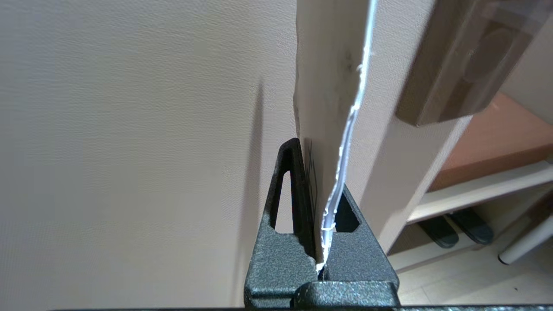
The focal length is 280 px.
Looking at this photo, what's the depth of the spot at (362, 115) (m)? 0.214 metres
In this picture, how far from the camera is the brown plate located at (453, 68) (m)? 0.184 metres
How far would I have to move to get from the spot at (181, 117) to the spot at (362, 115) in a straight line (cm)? 13.1 centimetres
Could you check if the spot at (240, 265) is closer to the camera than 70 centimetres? yes
